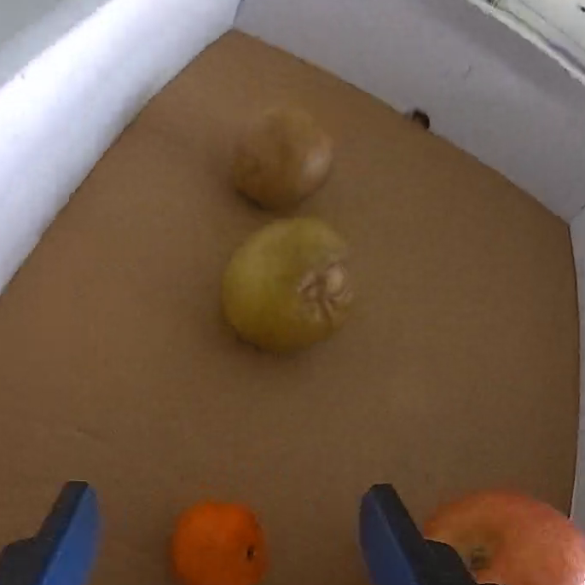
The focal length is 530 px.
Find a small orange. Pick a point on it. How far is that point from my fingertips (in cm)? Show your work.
Where the fingertips would meet: pixel (226, 495), depth: about 13.1 cm
Small orange: pixel (216, 545), depth: about 15.1 cm
Forward = object depth - fingertip depth = 15.1 - 13.1 = 2.0 cm
Right of the fingertips: about -0.3 cm
Down from the fingertips: about 2.1 cm
Distance = sqrt(forward^2 + right^2 + down^2) = sqrt(2.0^2 + (-0.3)^2 + 2.1^2) = 2.9 cm
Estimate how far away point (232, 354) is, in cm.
20.3
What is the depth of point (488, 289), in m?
0.259
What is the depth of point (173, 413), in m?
0.188
